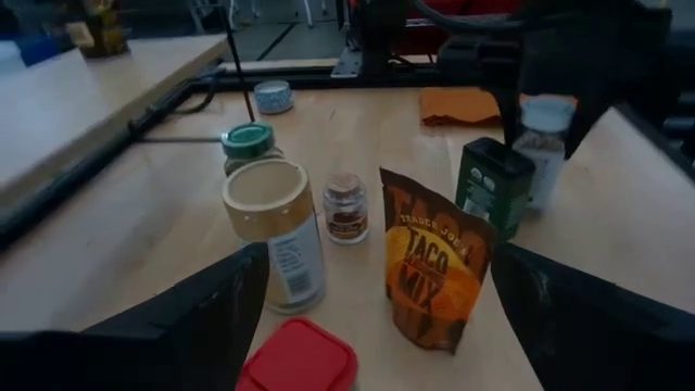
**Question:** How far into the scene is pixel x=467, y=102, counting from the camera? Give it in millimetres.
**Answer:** About 563mm.

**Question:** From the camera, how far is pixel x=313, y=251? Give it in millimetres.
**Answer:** About 262mm.

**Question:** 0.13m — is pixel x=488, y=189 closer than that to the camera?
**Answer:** No.

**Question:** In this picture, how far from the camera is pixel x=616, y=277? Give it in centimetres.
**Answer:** About 28.8cm.

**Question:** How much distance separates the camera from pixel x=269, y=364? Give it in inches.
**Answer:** About 6.7in.

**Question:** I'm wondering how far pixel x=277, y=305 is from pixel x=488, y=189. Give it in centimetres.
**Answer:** About 20.2cm.

